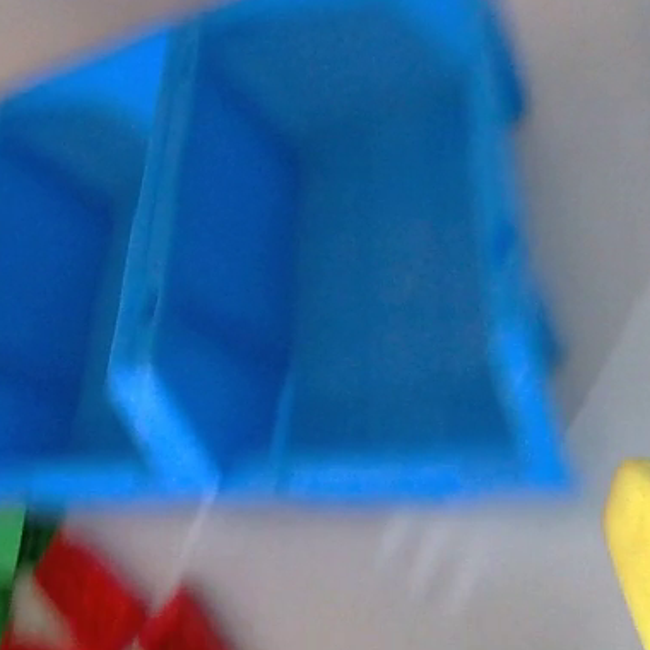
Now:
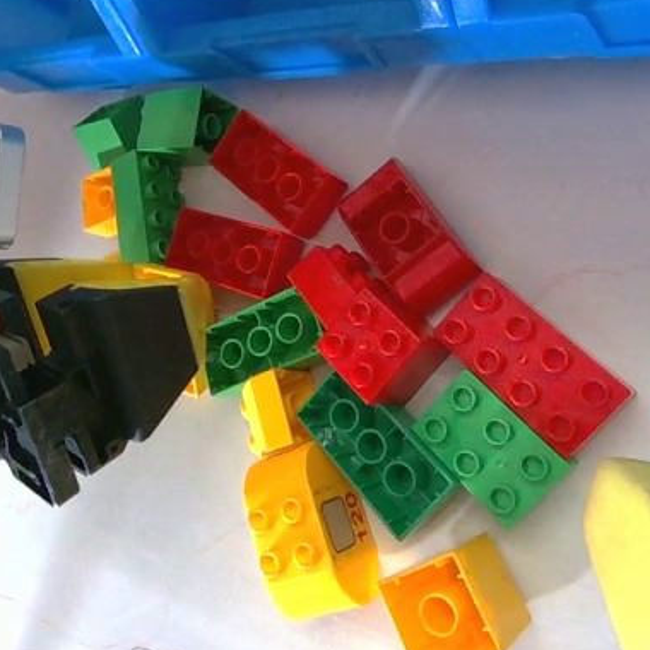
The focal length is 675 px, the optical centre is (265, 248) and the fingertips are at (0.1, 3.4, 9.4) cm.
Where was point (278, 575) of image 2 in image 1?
out of view
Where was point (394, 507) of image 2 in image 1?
out of view
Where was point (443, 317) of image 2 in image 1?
out of view
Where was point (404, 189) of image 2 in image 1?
[192, 618]
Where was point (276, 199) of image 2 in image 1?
[85, 624]
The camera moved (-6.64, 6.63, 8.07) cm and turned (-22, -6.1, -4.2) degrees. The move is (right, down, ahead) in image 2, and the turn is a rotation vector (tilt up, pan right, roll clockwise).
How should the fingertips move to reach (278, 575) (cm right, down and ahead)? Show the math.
In image 1: out of view, so can't triangulate
Depth by eye ~ 25.1 cm
Right of the camera = (x - centre x) * depth / focal length = (278 - 265) * 25.1 / 675 = 0.5 cm
Down from the camera = (y - centre y) * depth / focal length = (575 - 248) * 25.1 / 675 = 12.2 cm
Offset = (right, down, depth) - fingertips = (0.5, 12.2, 25.1) - (0.1, 3.4, 9.4) = (0.4, 8.8, 15.7) cm
Is that point where the fingertips would close? no
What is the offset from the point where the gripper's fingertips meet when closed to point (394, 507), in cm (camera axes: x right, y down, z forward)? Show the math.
In image 1: out of view, so can't triangulate
Depth by eye ~ 25.6 cm
Right of the camera = (x - centre x) * depth / focal length = (394 - 265) * 25.6 / 675 = 4.9 cm
Down from the camera = (y - centre y) * depth / focal length = (507 - 248) * 25.6 / 675 = 9.8 cm
Offset = (right, down, depth) - fingertips = (4.9, 9.8, 25.6) - (0.1, 3.4, 9.4) = (4.8, 6.4, 16.2) cm
Is that point where the fingertips would close? no
